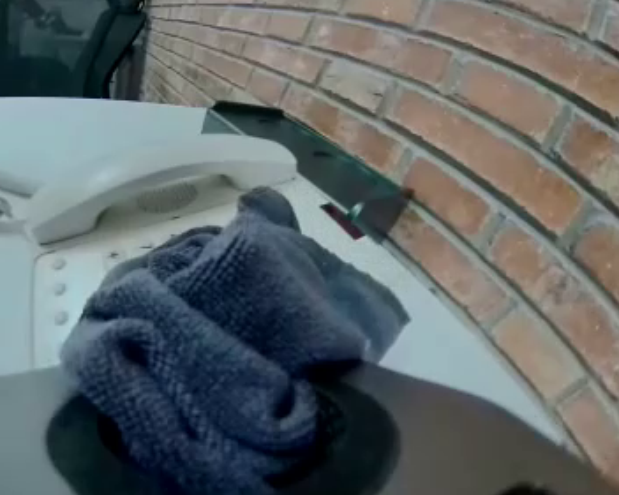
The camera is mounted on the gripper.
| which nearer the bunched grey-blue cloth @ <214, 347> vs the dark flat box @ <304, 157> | The bunched grey-blue cloth. |
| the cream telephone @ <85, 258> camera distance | 118 millimetres. |
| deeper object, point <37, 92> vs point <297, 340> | Point <37, 92>. |
